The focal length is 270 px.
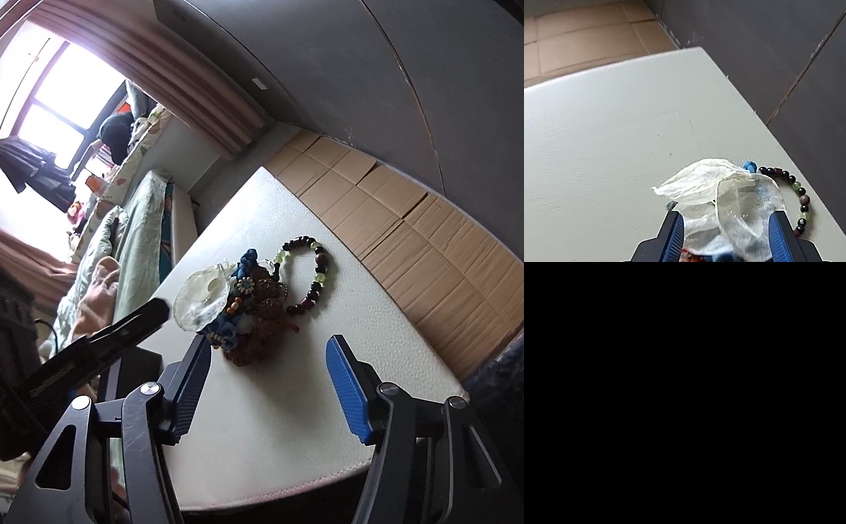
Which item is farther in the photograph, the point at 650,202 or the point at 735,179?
the point at 650,202

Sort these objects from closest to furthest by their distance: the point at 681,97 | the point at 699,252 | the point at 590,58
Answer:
the point at 699,252 → the point at 681,97 → the point at 590,58

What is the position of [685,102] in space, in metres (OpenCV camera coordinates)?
(0.000, -0.028, 0.262)

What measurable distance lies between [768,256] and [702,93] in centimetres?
18.3

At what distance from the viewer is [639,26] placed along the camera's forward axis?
3.631 ft

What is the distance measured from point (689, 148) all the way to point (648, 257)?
0.151m

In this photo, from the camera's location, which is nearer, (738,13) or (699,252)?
(699,252)

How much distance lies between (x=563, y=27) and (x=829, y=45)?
3.404 feet

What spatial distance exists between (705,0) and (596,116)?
0.756 m

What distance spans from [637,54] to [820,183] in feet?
2.572

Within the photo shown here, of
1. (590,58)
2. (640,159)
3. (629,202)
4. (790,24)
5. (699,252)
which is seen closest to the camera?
(699,252)

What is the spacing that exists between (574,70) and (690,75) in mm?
730

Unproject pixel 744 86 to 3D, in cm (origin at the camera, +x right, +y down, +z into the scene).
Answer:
(17.9, -13.6, 78.4)

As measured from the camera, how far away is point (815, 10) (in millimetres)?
501

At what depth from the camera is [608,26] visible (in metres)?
1.069

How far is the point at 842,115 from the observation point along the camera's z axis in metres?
0.515

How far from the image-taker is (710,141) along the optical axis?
0.783 ft

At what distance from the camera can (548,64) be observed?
0.869 meters

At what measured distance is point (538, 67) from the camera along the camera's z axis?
854 millimetres

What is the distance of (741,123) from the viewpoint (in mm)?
258

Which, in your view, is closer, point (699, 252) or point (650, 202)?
point (699, 252)

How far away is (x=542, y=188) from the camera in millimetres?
182

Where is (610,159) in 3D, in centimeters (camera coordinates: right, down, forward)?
(-6.2, 2.2, 21.0)
